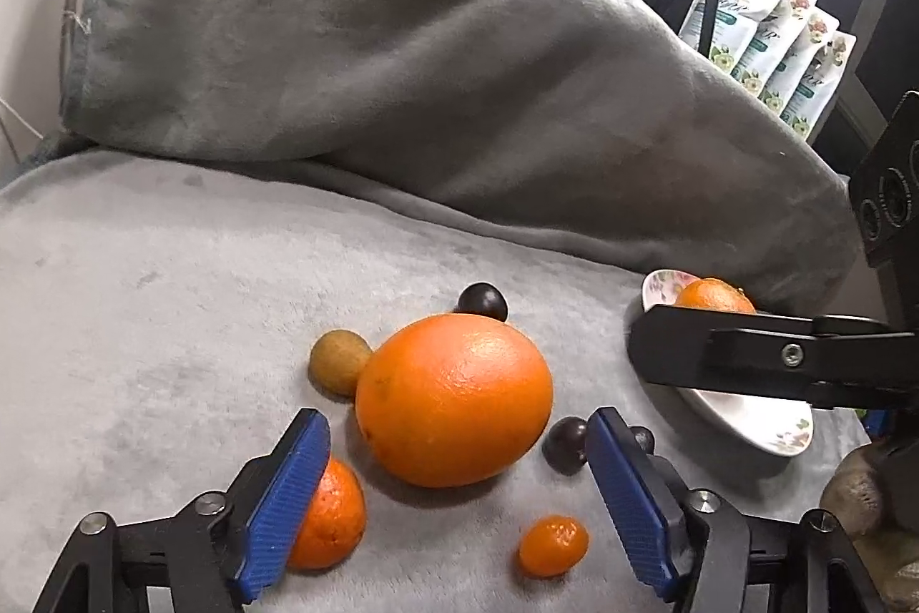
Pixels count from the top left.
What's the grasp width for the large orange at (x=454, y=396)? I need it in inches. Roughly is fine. 3
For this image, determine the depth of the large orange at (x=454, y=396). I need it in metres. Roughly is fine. 0.14
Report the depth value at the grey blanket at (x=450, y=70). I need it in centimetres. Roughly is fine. 24
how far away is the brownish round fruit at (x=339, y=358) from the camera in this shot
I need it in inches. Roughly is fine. 7
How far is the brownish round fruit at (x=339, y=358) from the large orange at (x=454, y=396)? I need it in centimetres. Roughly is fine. 6
